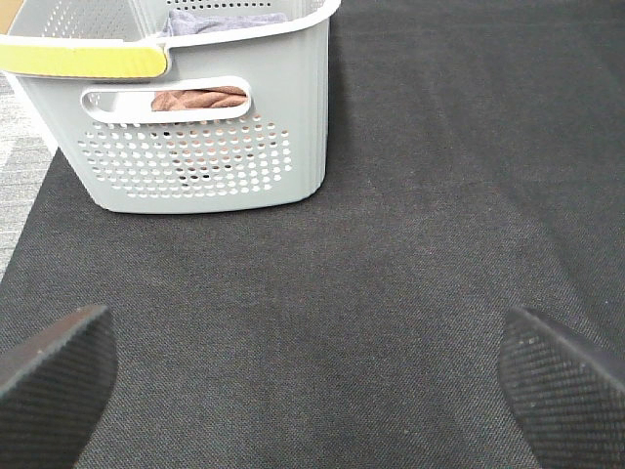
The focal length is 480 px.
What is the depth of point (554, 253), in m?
0.404
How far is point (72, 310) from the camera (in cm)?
39.3
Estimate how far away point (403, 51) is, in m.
0.604
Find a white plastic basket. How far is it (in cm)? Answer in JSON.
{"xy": [250, 155], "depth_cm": 39.0}
